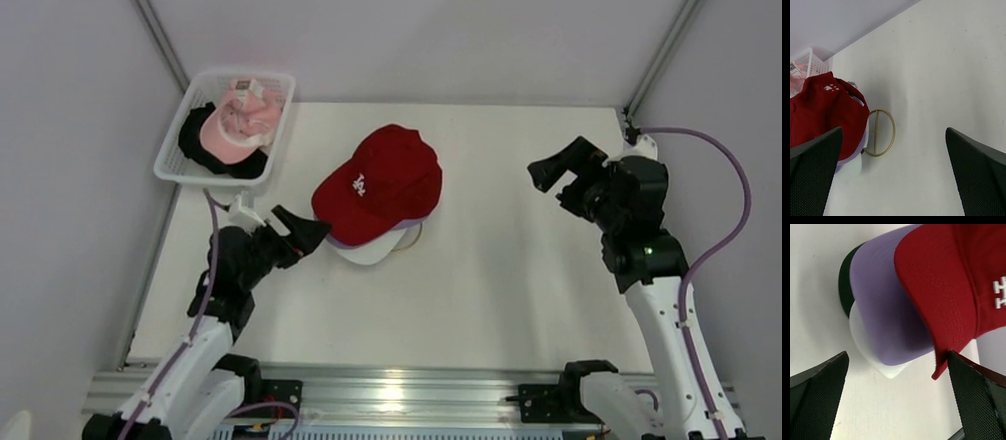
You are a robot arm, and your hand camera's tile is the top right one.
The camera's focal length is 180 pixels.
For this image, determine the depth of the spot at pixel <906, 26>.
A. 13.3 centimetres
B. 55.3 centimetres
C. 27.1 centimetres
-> B
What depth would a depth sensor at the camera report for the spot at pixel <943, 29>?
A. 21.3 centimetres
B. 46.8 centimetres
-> B
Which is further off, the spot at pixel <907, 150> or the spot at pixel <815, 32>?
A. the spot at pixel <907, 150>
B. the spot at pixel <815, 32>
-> B
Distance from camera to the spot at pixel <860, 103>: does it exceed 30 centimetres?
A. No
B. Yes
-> B
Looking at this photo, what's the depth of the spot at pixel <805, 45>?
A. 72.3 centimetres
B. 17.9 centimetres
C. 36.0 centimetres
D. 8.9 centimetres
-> A
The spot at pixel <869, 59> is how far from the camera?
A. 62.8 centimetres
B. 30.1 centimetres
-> A
